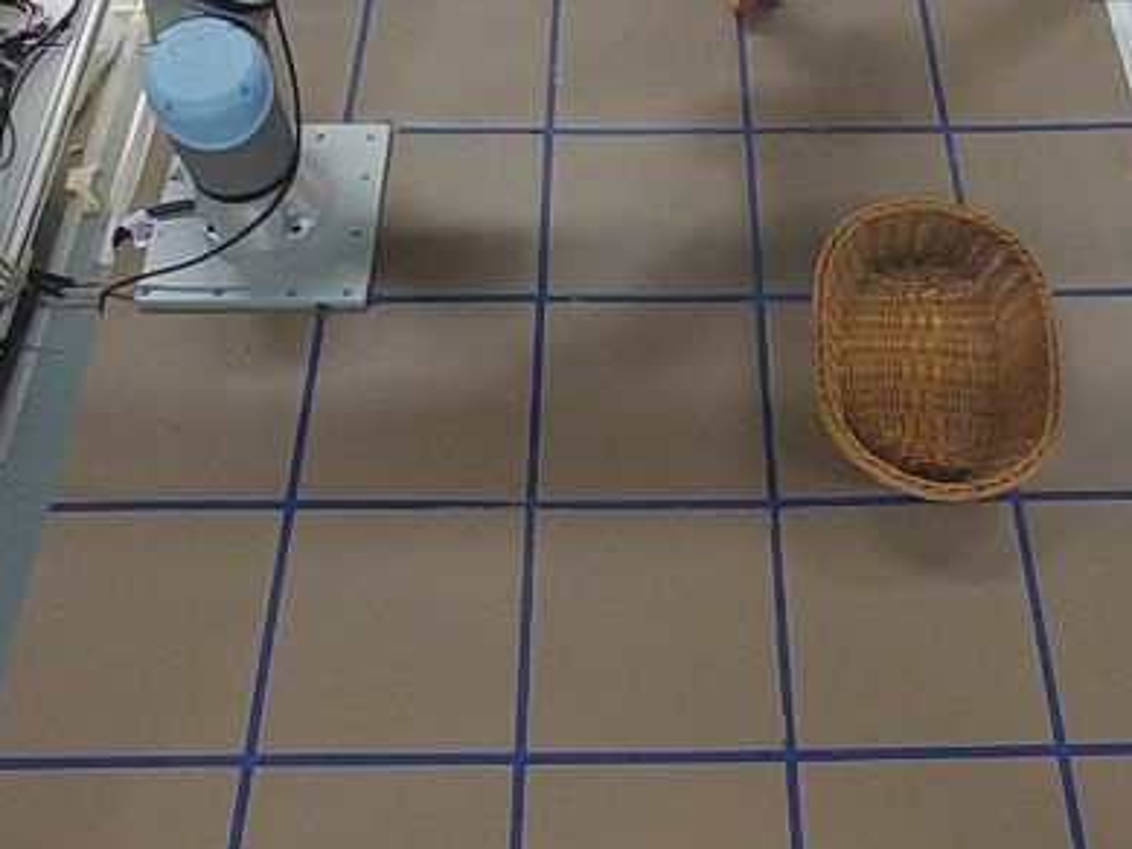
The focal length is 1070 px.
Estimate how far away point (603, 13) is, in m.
1.40
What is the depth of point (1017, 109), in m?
1.31
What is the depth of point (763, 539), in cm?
104.4
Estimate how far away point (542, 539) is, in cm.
104.6
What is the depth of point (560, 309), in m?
1.18
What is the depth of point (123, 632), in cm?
100.3
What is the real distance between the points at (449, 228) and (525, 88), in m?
0.23
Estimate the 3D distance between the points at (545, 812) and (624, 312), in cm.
50.9
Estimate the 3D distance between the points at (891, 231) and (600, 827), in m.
0.67
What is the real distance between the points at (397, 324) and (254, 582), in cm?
30.6
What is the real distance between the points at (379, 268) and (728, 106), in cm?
46.0
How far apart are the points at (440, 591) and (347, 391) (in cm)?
24.5
